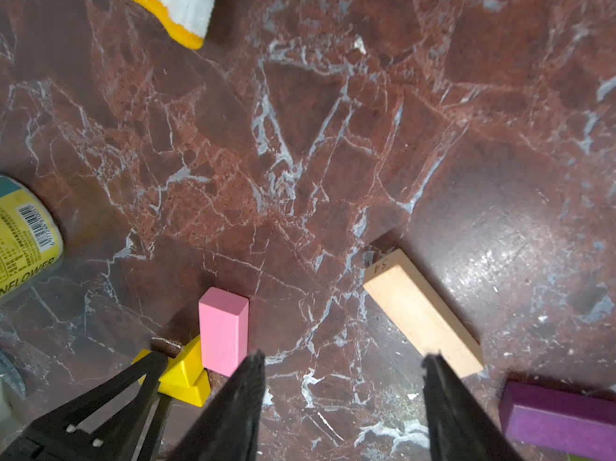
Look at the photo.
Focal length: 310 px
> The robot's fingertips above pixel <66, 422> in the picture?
Yes.
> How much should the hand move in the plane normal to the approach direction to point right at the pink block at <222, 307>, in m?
You'd move 0.079m left and 0.067m down.
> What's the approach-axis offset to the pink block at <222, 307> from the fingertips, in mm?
I'd say 87mm.
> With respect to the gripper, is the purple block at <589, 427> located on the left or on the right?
From what I can see, right.
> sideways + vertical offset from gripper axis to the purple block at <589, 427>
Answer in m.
You'd move 0.131m right and 0.093m down.
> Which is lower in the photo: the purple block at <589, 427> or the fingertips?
The purple block at <589, 427> is lower in the photo.
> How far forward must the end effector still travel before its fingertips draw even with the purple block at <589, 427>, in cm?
Roughly 3.5cm ahead of the tips.
